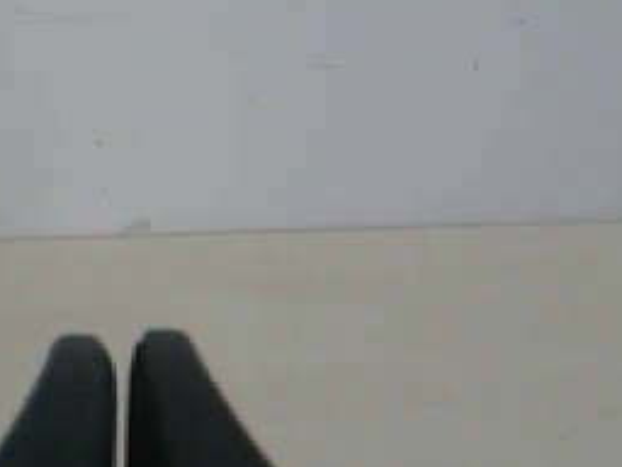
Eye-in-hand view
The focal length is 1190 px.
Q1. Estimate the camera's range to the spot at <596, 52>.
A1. 0.685m.

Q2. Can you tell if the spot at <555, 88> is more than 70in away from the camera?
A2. No.

